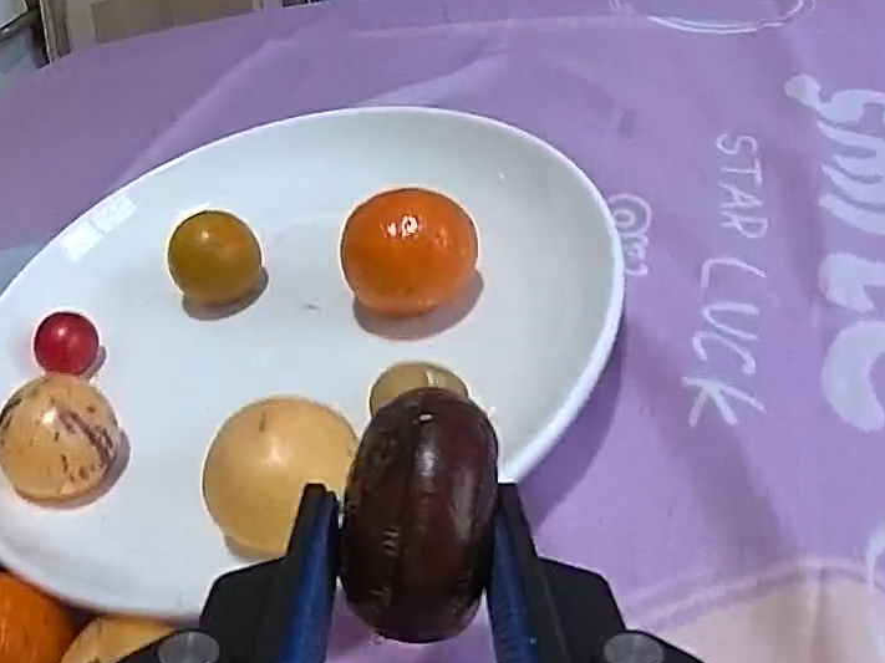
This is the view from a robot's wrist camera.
**What's the depth of the dark brown fruit at <421, 491> in this frame?
A. 1.6 in
B. 2.2 in
C. 4.3 in
D. 3.1 in**
C

**How long is the dark brown fruit at <421, 491> from one end to the other?
A. 1.6 in
B. 1.1 in
C. 2.3 in
D. 0.7 in**
A

**How far is the white oval plate at <532, 340> located from the dark brown fruit at <421, 491>?
A. 5.9 in
B. 10.7 in
C. 1.8 in
D. 3.2 in**
A

